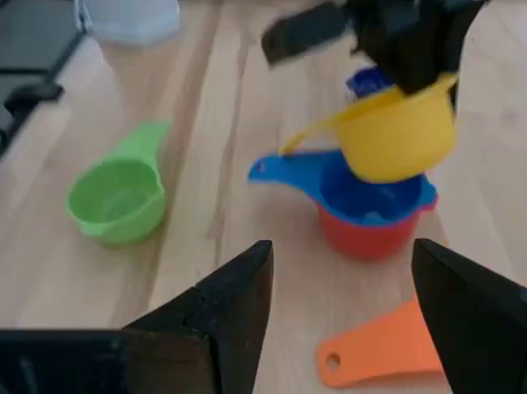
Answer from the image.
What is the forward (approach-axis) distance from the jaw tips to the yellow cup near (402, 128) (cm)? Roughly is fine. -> Something like 12cm.
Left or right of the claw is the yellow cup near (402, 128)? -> right
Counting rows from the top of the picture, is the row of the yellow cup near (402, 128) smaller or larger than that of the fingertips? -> The row number is smaller for the yellow cup near (402, 128).
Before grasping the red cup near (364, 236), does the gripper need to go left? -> no
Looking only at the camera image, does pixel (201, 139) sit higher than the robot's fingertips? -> Yes.
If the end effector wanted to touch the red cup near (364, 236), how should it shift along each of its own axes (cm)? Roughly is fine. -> The hand-frame displacement from the fingertips to the red cup near (364, 236) is 3cm to the right, 7cm down and 14cm forward.
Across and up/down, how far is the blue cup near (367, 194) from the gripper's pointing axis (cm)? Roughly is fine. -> The gripper should go 4cm to the right and 5cm down.
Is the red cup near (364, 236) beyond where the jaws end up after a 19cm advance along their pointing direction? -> no
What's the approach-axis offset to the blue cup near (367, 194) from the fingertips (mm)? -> 172mm ahead.
